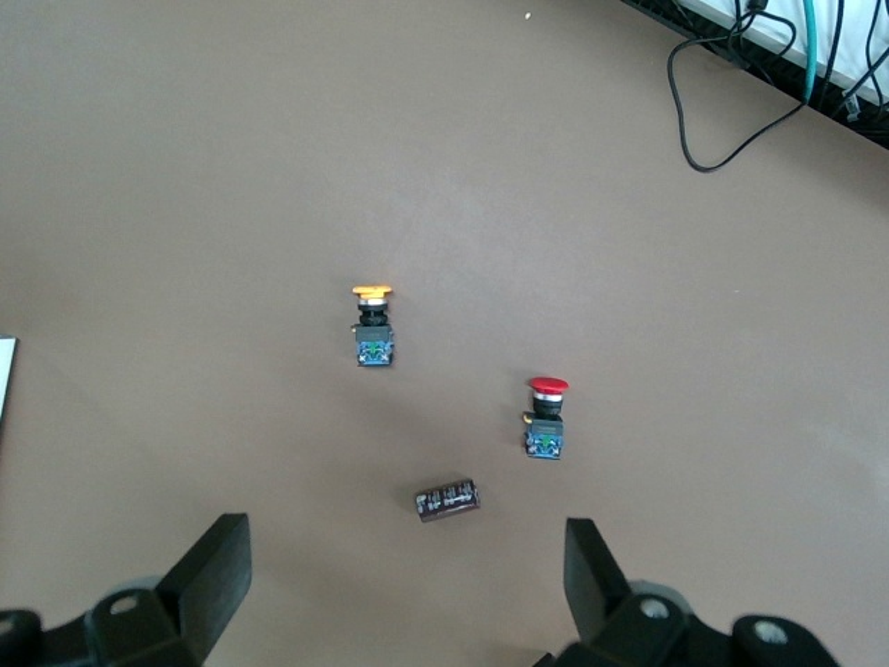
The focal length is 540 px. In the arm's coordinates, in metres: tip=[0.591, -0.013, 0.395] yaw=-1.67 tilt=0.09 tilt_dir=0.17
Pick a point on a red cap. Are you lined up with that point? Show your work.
Red cap: at (545, 385)
Going straight down, the gripper lands at: (444, 382)
Error right in the picture: about 0.103 m
Error up in the picture: about -0.003 m
Picture right, in the arm's axes = (cos(yaw), sin(yaw)) = (cos(-1.67), sin(-1.67)) = (-0.099, -0.995)
Picture up, in the arm's axes = (-sin(yaw), cos(yaw)) = (0.995, -0.099)
Move = error right * picture right + error up * picture up = 0.103 * (-0.099, -0.995) + (-0.003) * (0.995, -0.099) = (-0.013, -0.102) m
Goal = tip + move = (0.591, -0.013) + (-0.013, -0.102) = (0.578, -0.115) m
Length of the move = sqrt((-0.013)^2 + (-0.102)^2) = 0.103 m
Lined up (within 0.02 m)? 0.103 >= 0.02, so no
